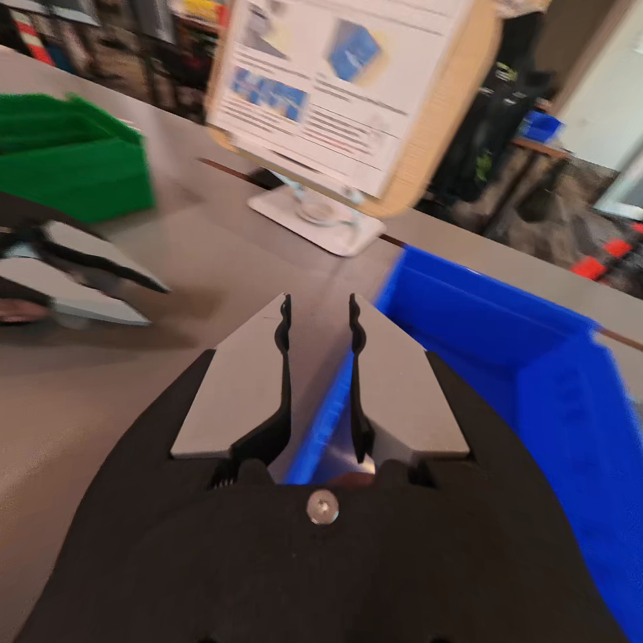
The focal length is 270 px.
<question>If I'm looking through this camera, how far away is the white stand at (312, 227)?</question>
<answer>48.9 centimetres.</answer>
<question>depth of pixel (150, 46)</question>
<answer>227.9 centimetres.</answer>
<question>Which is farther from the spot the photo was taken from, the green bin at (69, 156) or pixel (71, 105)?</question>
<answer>Pixel (71, 105).</answer>
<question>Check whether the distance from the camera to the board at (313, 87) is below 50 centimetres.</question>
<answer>Yes.</answer>
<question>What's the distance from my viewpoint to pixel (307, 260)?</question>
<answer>43.2 centimetres.</answer>
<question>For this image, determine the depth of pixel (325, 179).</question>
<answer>34.7 centimetres.</answer>
